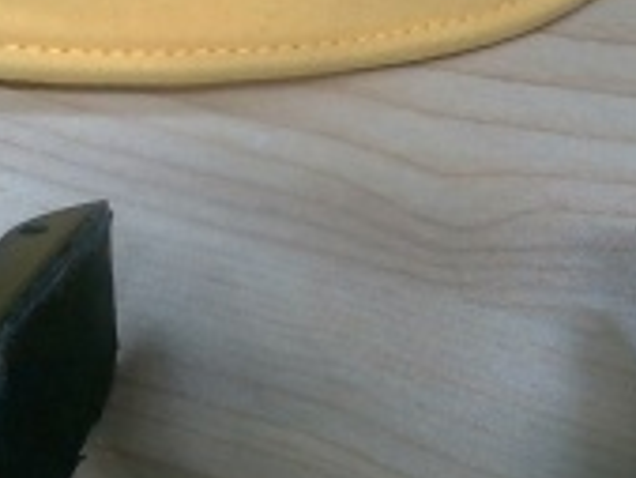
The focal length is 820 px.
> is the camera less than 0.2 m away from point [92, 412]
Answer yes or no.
Yes.
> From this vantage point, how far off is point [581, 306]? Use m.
0.111 m.
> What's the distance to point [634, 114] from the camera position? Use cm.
12.6 cm.
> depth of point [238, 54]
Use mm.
123 mm.
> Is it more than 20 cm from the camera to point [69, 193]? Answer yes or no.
No.
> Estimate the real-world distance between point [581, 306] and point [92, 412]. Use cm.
6.5 cm.
